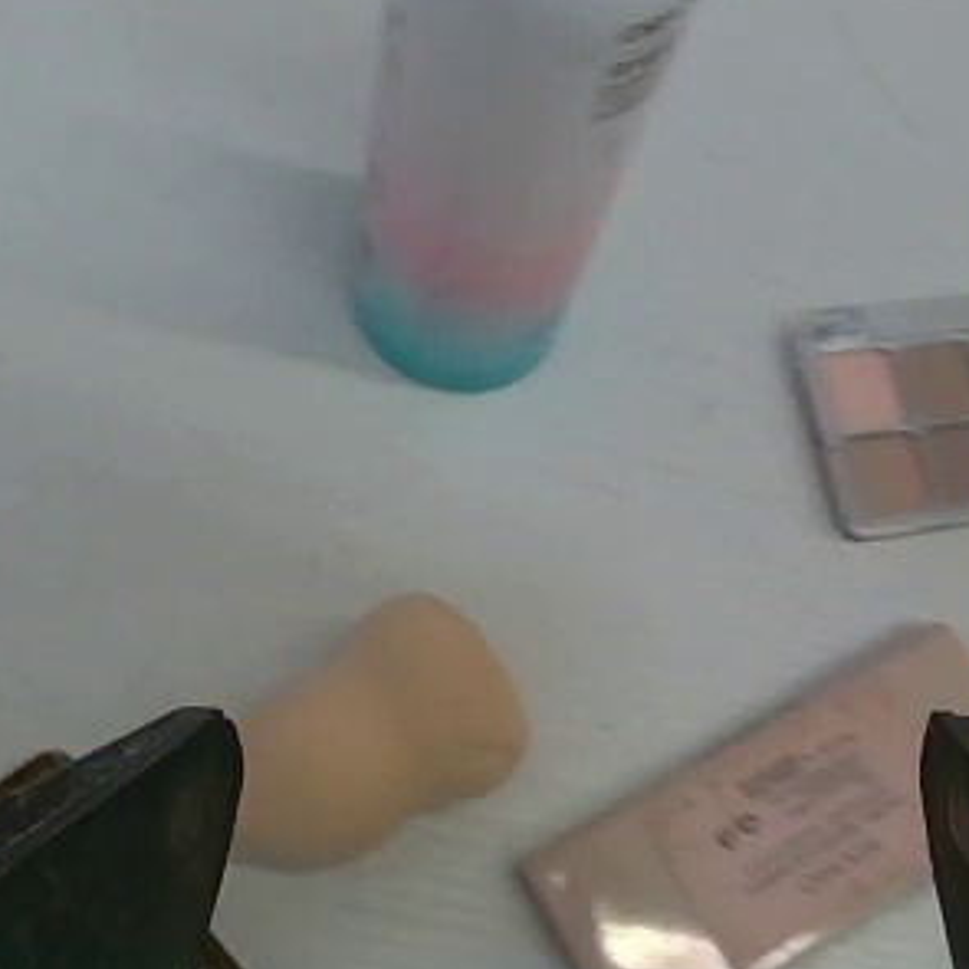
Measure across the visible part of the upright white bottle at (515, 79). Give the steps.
Actual size: about 4.2 cm
Opposite edges: (379, 52), (649, 106)
Apparent size = sqrt((649 - 379)^2 + (106 - 52)^2) = 275 px
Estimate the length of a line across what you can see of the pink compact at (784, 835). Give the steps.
Actual size: about 4.4 cm
Opposite edges: (725, 739), (843, 932)
Apparent size = sqrt((843 - 725)^2 + (932 - 739)^2) = 226 px
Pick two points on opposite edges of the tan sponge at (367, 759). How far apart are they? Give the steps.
Actual size: about 3.2 cm
Opposite edges: (318, 664), (401, 825)
Apparent size = sqrt((401 - 318)^2 + (825 - 664)^2) = 181 px
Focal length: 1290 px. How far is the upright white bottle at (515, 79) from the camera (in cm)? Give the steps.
Distance from the camera = focal length * actual size / apparent size = 1290 * 4.2 / 275 = 19.7 cm
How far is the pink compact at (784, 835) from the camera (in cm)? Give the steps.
Distance from the camera = focal length * actual size / apparent size = 1290 * 4.4 / 226 = 25.1 cm
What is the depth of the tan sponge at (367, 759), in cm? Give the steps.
Distance from the camera = focal length * actual size / apparent size = 1290 * 3.2 / 181 = 22.8 cm
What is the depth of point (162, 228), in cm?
26.8
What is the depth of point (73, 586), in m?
0.242
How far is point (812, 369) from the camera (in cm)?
29.1
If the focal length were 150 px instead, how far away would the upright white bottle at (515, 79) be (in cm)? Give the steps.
Distance from the camera = focal length * actual size / apparent size = 150 * 4.2 / 275 = 2.3 cm
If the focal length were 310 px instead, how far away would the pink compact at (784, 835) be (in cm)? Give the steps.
Distance from the camera = focal length * actual size / apparent size = 310 * 4.4 / 226 = 6.0 cm
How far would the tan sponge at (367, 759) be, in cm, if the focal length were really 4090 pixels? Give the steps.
Distance from the camera = focal length * actual size / apparent size = 4090 * 3.2 / 181 = 72.3 cm
